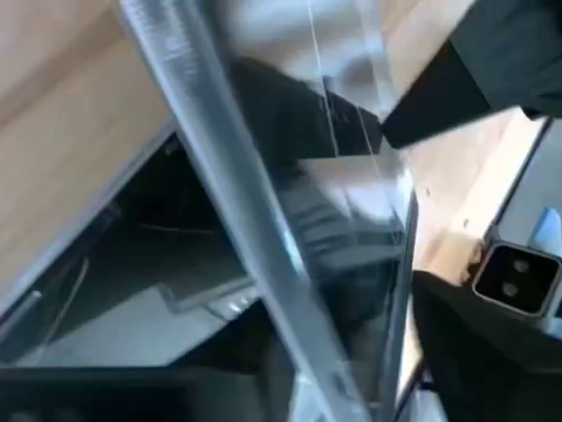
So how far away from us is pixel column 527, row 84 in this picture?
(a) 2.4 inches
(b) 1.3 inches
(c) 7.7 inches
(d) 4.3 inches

d

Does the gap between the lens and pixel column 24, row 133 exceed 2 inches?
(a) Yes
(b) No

a

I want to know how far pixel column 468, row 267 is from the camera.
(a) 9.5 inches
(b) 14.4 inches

a

